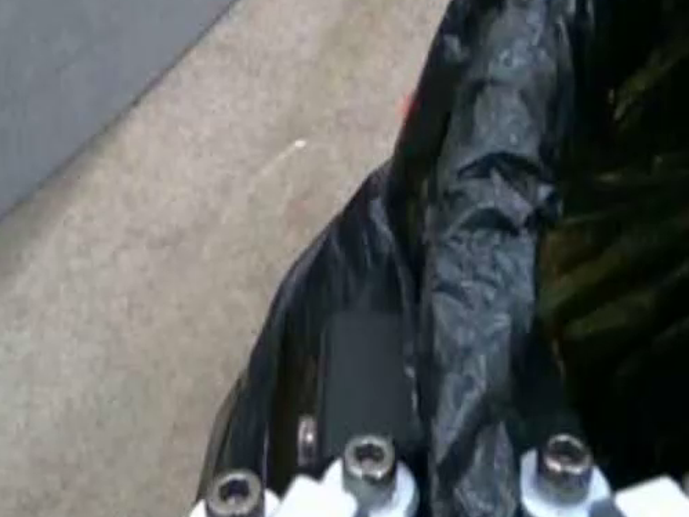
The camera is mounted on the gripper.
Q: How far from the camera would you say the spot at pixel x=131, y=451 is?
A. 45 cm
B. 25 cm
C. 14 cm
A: A
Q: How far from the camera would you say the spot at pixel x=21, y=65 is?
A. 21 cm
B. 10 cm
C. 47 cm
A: C
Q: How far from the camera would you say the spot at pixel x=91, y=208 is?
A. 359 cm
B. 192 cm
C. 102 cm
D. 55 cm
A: D
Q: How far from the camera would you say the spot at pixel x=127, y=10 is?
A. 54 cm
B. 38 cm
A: A
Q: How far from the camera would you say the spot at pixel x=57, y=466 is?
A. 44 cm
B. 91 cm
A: A
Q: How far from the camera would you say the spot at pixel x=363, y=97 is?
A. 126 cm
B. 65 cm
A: B
